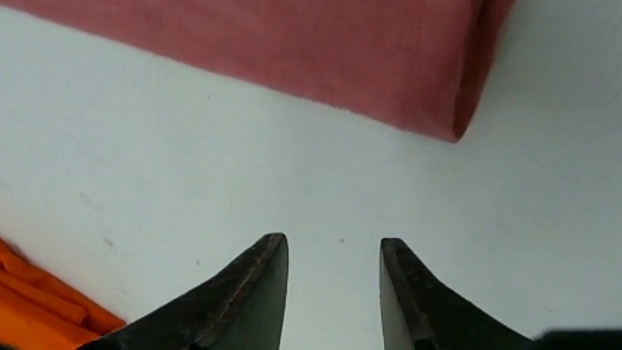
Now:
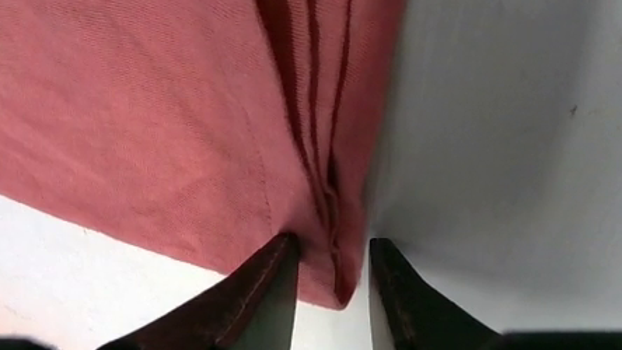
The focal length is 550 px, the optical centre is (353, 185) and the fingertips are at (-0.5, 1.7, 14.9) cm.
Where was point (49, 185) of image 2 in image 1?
[205, 39]
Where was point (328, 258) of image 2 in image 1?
[452, 98]
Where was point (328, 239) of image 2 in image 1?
[460, 78]
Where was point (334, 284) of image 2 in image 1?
[452, 122]
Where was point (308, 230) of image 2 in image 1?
[445, 68]
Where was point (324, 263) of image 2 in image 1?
[445, 104]
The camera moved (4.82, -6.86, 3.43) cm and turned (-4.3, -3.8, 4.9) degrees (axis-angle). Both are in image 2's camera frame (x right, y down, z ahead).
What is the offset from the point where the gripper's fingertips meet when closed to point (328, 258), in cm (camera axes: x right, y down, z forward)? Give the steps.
Same point in image 1: (452, 98)
Lens distortion: small
With the camera's turn undone = (452, 98) rotated by (4.3, 3.8, -4.9) degrees = (482, 44)
Disparity in y = 44 - 258 = -214 px
Pixels from centre = 44 - 185 = -141 px
Depth = (focal length * move down - pixels from centre * move ahead) / disparity = (550 * (-6.86) - (-141) * 3.43) / (-214) = (-3773 - (-483.63)) / (-214) = -3289.37 / (-214) = 15.4 cm
Right of the camera = (x - centre x) * depth / focal length = (328 - 353) * 15.4 / 550 = -0.7 cm
Down from the camera = (y - centre y) * depth / focal length = (258 - 185) * 15.4 / 550 = 2.0 cm
From the fingertips = (right, down, depth) - fingertips = (-0.7, 2.0, 15.4) - (-0.5, 1.7, 14.9) = (-0.2, 0.3, 0.5) cm
Between the fingers? yes
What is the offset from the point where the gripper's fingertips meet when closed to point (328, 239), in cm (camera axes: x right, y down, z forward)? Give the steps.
Same point in image 1: (460, 78)
Lens distortion: small
With the camera's turn undone = (460, 78) rotated by (4.3, 3.8, -4.9) degrees = (489, 22)
Disparity in y = 22 - 239 = -217 px
Pixels from centre = 22 - 185 = -163 px
Depth = (focal length * move down - pixels from centre * move ahead) / disparity = (550 * (-6.86) - (-163) * 3.43) / (-217) = (-3773 - (-559.09)) / (-217) = -3213.91 / (-217) = 14.8 cm
Right of the camera = (x - centre x) * depth / focal length = (328 - 353) * 14.8 / 550 = -0.7 cm
Down from the camera = (y - centre y) * depth / focal length = (239 - 185) * 14.8 / 550 = 1.5 cm
From the fingertips = (right, down, depth) - fingertips = (-0.7, 1.5, 14.8) - (-0.5, 1.7, 14.9) = (-0.2, -0.2, -0.1) cm
Between the fingers? yes
